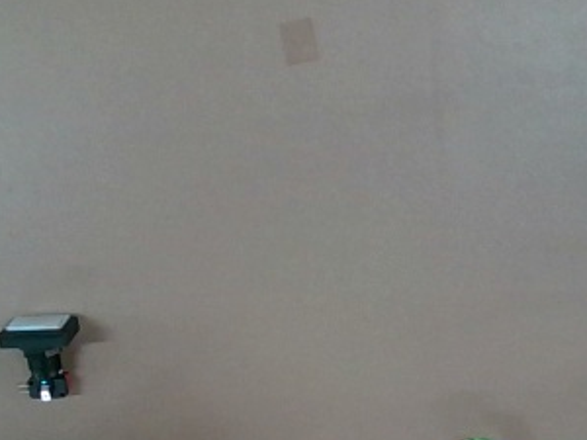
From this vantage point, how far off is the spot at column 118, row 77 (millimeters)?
562 mm.
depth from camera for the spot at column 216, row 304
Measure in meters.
0.569 m.
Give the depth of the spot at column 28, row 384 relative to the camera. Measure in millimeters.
558 mm.
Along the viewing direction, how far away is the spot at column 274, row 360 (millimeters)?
570 mm.
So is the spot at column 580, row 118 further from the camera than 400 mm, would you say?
Yep.
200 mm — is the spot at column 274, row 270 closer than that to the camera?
Nope.
